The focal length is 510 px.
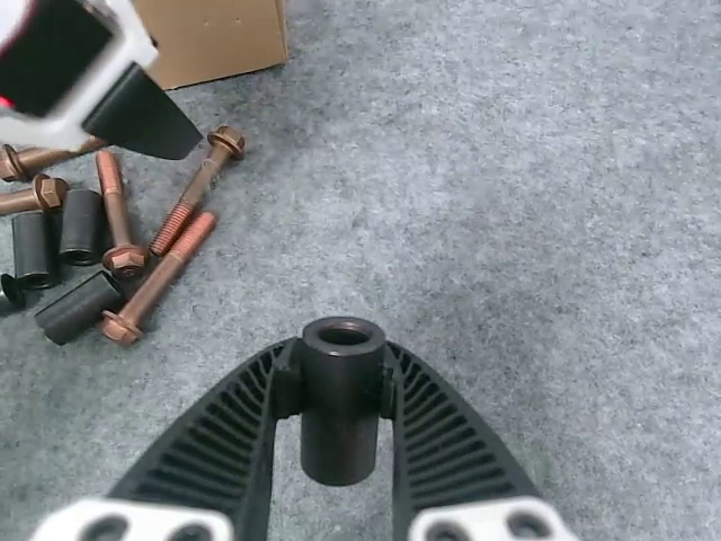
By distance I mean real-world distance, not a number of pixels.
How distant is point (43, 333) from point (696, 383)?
29.4 cm

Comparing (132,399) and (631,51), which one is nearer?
(132,399)

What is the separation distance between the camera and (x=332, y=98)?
0.293m

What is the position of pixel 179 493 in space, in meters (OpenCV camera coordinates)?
(-0.030, 0.035, 0.080)

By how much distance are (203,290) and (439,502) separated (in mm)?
192

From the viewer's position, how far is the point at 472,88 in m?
0.297

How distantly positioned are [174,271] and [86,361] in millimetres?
56

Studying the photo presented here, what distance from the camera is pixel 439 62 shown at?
304mm

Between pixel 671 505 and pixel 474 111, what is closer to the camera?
pixel 671 505

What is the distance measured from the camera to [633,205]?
0.268m

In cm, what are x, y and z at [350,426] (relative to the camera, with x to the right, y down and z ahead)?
(-0.5, 3.8, 12.3)

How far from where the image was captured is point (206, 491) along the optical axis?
0.268 ft

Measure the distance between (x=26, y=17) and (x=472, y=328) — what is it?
199 millimetres

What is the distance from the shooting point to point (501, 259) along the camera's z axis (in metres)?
0.256

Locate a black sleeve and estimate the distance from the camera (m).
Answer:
[341, 395], 0.119 m

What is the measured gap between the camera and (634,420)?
0.227 m

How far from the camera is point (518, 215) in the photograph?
265mm

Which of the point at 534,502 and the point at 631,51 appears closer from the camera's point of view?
the point at 534,502

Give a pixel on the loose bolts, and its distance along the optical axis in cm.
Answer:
(158, 282), 23.8 cm
